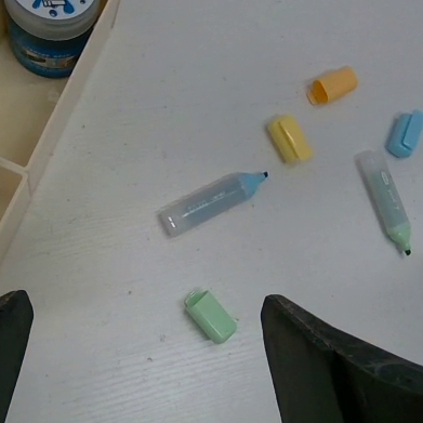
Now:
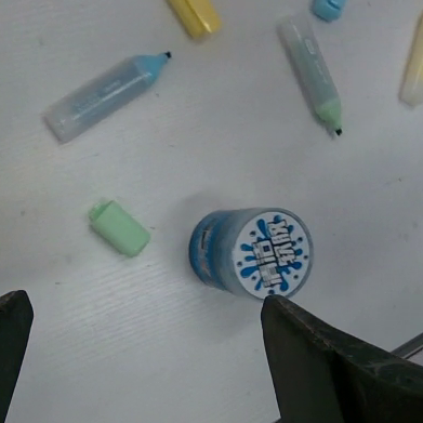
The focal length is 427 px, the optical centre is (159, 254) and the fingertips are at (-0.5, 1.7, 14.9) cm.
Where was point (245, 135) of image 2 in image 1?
[324, 247]
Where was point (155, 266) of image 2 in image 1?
[235, 355]
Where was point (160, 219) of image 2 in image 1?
[245, 312]
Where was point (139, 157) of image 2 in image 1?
[232, 255]
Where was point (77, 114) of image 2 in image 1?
[185, 214]
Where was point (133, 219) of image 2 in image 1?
[223, 309]
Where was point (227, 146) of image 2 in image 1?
[308, 254]
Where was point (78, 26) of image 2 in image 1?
[195, 145]
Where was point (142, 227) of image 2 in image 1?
[230, 318]
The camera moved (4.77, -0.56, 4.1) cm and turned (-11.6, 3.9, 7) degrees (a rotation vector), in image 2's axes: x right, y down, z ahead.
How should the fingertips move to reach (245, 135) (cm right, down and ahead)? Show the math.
In image 1: (324, 247)
Lens distortion: small
With the camera's turn undone = (324, 247) rotated by (11.6, -3.9, -7) degrees = (288, 142)
Parallax in x = 288 − 245 = 43 px
Pixels from centre = 288 − 159 = 129 px
Depth = (focal length × move right − pixels from centre × move ahead) / parallax = (427 × 4.77 − 129 × 4.1) / 43 = (2036.79 − 528.9) / 43 = 1507.89 / 43 = 35.1 cm
Right of the camera = (x − centre x) × depth / focal length = (245 − 159) × 35.1 / 427 = 7.1 cm
Down from the camera = (y − centre y) × depth / focal length = (135 − 254) × 35.1 / 427 = -9.8 cm
Offset = (right, down, depth) − fingertips = (7.1, -9.8, 35.1) − (-0.5, 1.7, 14.9) = (7.6, -11.5, 20.2) cm
Between the fingers? no
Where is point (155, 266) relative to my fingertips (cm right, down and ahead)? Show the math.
In image 1: (235, 355)
Lens distortion: small
With the camera's turn undone = (235, 355) rotated by (11.6, -3.9, -7) degrees = (210, 259)
Parallax in x = 210 − 155 = 55 px
Pixels from centre = 210 − 159 = 51 px
Depth = (focal length × move right − pixels from centre × move ahead) / parallax = (427 × 4.77 − 51 × 4.1) / 55 = (2036.79 − 209.1) / 55 = 1827.69 / 55 = 33.2 cm
Right of the camera = (x − centre x) × depth / focal length = (155 − 159) × 33.2 / 427 = -0.3 cm
Down from the camera = (y − centre y) × depth / focal length = (266 − 254) × 33.2 / 427 = 0.9 cm
Offset = (right, down, depth) − fingertips = (-0.3, 0.9, 33.2) − (-0.5, 1.7, 14.9) = (0.2, -0.8, 18.3) cm
Between the fingers? no
